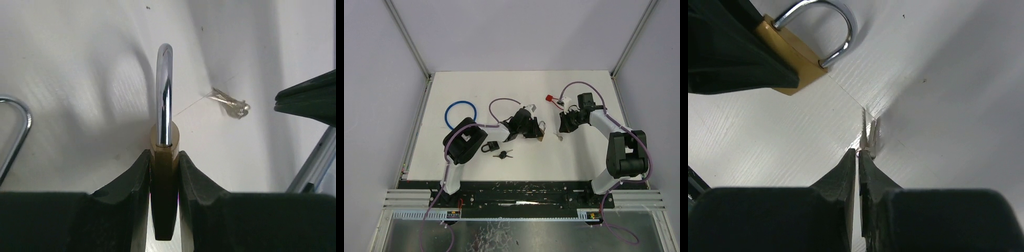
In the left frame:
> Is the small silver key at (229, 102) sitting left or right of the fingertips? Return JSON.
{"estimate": "right"}
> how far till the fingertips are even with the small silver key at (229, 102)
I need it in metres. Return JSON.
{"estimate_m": 0.075}
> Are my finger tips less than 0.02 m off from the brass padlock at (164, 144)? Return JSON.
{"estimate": false}
